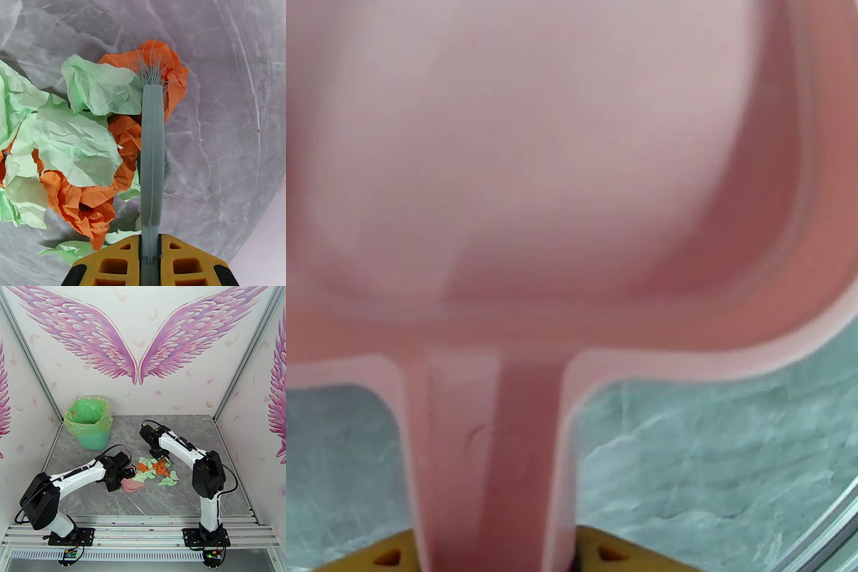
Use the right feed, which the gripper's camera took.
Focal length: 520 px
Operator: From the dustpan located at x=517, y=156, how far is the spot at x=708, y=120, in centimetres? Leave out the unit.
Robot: 4.3
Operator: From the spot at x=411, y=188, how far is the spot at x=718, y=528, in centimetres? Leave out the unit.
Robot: 15.2
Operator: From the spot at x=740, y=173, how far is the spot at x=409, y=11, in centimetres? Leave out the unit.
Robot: 8.3
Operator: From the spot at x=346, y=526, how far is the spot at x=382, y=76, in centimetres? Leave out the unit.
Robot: 15.7
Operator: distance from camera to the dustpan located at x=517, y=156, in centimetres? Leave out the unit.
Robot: 10.9
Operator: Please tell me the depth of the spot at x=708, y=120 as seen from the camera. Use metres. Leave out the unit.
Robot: 0.109
